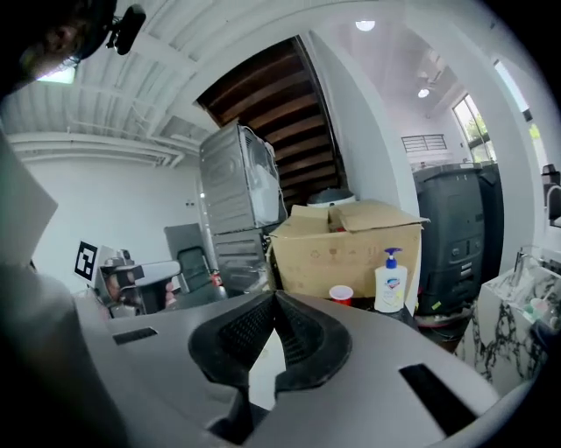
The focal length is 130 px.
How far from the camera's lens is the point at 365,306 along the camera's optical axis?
356mm

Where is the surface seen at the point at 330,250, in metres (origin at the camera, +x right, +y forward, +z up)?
(0.166, 0.414, -0.087)

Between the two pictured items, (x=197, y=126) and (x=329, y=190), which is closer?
(x=329, y=190)

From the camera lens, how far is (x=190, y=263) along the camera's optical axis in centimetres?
186.3

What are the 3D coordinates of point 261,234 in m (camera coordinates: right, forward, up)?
(-0.124, 0.870, -0.072)

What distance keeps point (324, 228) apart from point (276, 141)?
146.7 cm

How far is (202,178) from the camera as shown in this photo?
100.6 cm

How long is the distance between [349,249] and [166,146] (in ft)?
8.407

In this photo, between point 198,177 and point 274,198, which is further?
point 198,177

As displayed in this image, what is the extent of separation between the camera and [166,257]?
1.663 meters

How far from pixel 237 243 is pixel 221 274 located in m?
0.374

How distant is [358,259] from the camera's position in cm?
38.0

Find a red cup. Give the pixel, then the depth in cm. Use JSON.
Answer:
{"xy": [339, 293], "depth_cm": 37.7}

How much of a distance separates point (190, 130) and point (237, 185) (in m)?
1.756

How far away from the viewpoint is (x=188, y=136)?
149.1 centimetres

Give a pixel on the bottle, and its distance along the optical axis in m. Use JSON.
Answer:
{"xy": [390, 281], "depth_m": 0.288}

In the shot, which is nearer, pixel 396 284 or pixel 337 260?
pixel 396 284

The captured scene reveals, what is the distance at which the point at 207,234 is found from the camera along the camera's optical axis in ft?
8.016

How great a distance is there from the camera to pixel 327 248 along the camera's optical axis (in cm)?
41.7
